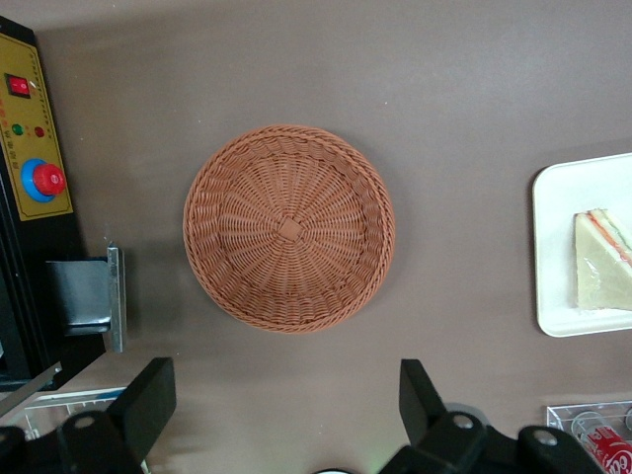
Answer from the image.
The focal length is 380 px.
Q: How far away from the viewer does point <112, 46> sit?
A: About 533 mm.
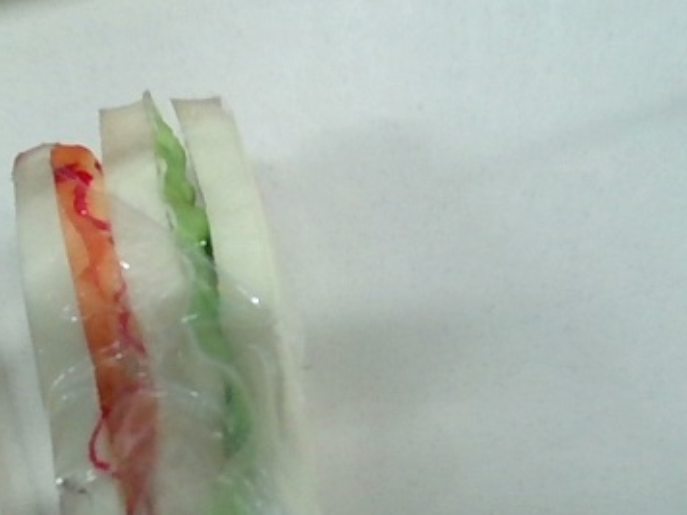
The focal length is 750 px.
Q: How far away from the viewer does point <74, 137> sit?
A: About 226 mm.
